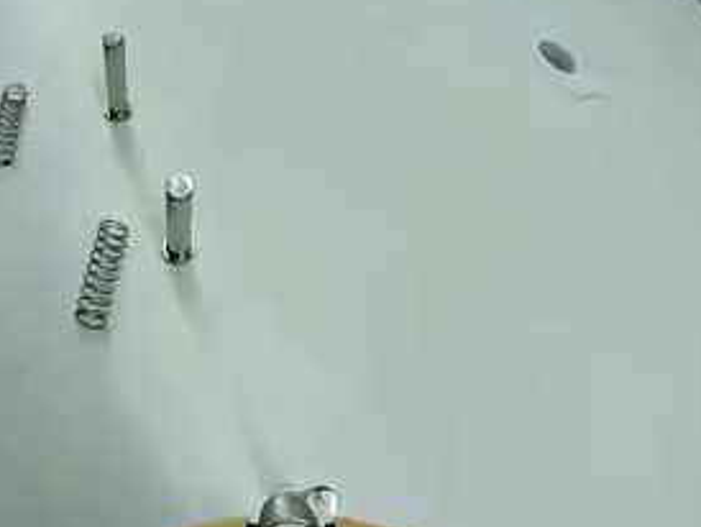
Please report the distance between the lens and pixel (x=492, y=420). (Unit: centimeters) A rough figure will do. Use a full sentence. Pixel (x=492, y=420) has a depth from the camera of 26 cm.
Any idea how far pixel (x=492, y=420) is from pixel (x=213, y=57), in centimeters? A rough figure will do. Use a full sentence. A string stretched from pixel (x=492, y=420) to pixel (x=213, y=57) would measure 27 cm.
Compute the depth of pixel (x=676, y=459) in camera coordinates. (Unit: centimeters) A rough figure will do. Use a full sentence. Pixel (x=676, y=459) is at a depth of 29 cm.
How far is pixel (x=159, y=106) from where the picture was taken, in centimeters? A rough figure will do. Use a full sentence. Looking through the camera, pixel (x=159, y=106) is about 29 cm away.
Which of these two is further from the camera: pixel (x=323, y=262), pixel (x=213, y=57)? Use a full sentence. Comparing pixel (x=323, y=262) with pixel (x=213, y=57), the object at greater depth is pixel (x=213, y=57).
